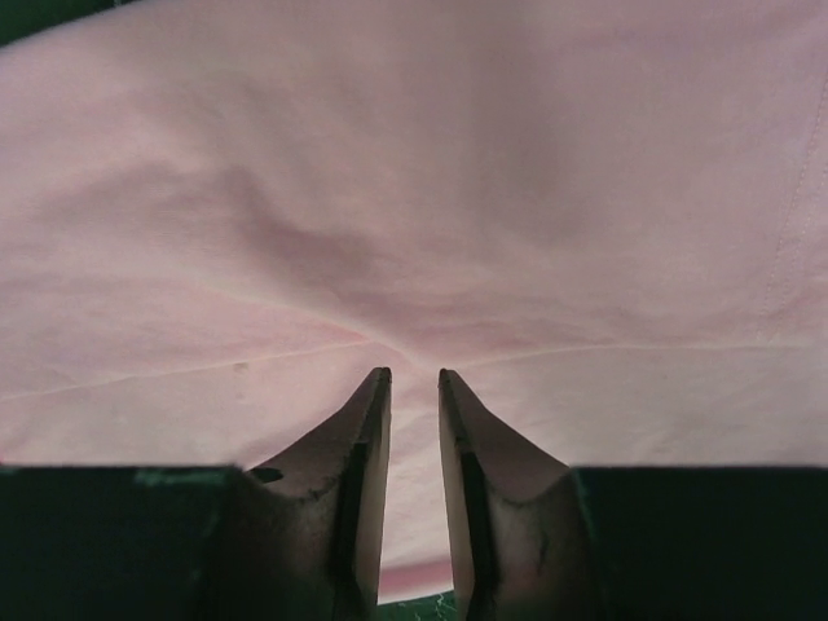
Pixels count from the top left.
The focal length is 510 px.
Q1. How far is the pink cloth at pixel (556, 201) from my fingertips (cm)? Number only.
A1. 7.6

